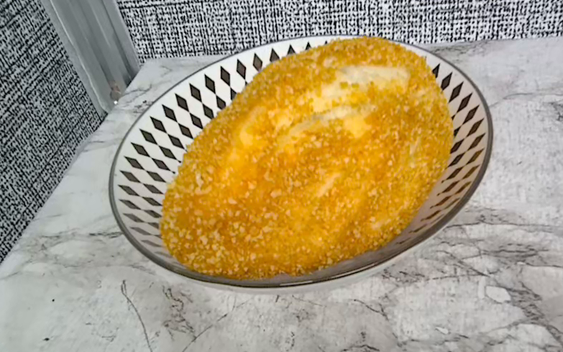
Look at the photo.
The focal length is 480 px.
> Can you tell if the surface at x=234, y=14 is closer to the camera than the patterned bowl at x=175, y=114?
no
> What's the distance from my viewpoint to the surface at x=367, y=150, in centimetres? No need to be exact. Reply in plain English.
From the viewpoint of this photo, the surface at x=367, y=150 is 21 cm away.
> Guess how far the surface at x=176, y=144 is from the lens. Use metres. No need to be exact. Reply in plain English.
The surface at x=176, y=144 has a depth from the camera of 0.31 m.
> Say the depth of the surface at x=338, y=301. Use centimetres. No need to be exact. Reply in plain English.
The surface at x=338, y=301 sits 22 cm from the camera.
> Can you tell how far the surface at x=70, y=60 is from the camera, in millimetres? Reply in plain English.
The surface at x=70, y=60 appears at a camera distance of 448 mm.
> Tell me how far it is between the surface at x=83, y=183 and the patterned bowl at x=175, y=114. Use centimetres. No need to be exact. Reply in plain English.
In the real scene, the surface at x=83, y=183 and the patterned bowl at x=175, y=114 are separated by 8 cm, point to point.
